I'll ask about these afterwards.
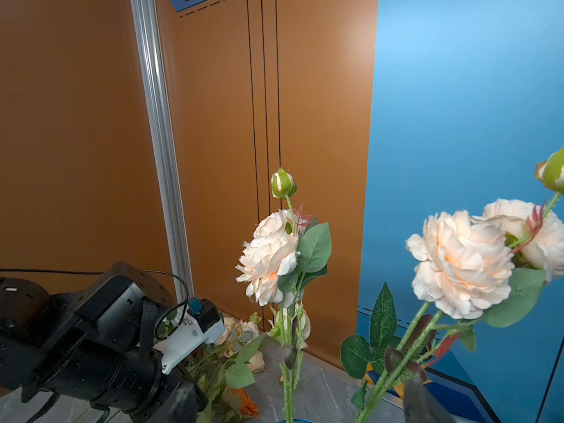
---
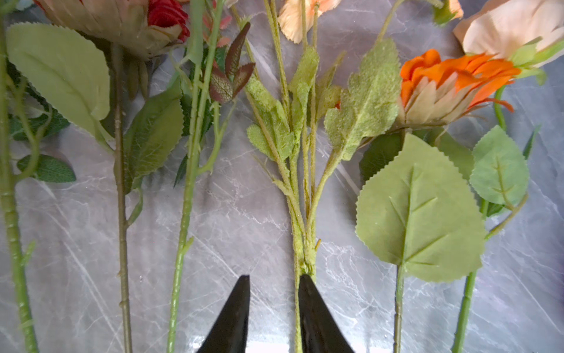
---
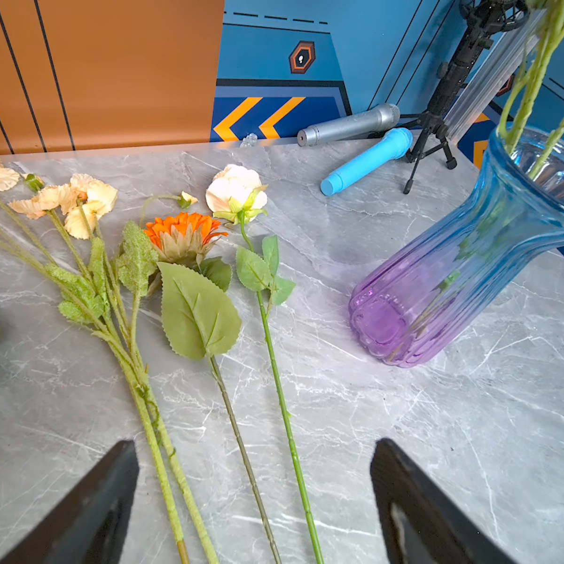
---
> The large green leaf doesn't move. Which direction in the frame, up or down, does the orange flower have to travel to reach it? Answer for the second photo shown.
down
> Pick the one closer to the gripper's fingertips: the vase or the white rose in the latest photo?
vase
